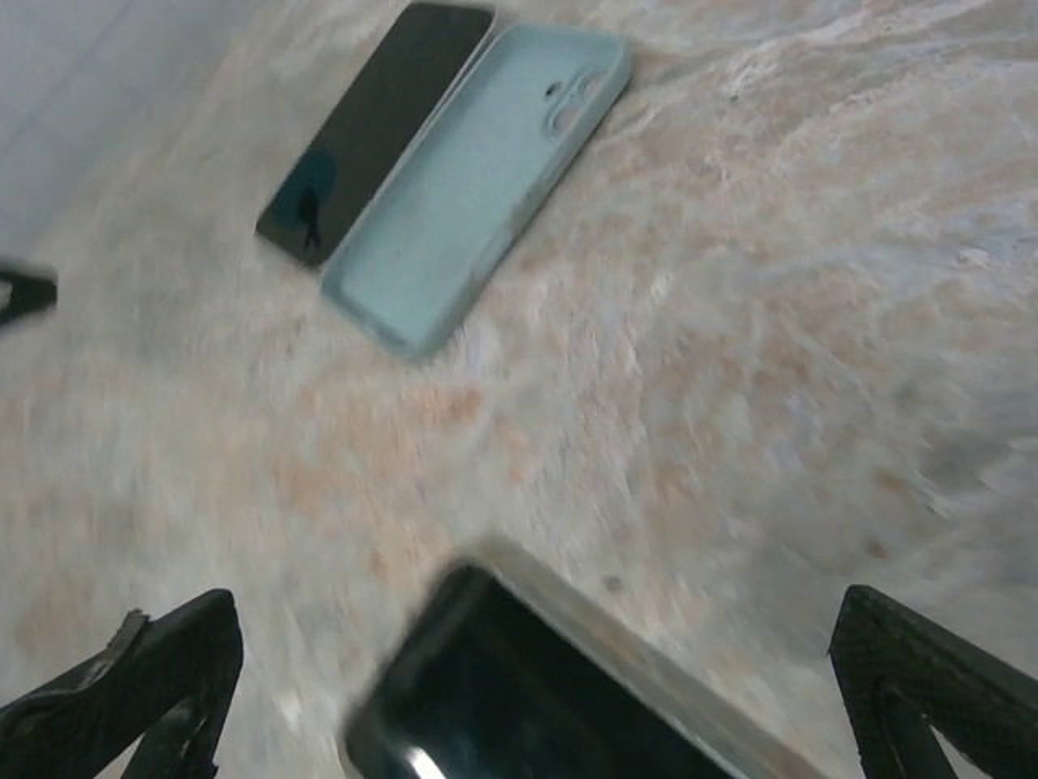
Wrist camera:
I need the length of the phone case at (416, 263).
Answer:
15.2 cm.
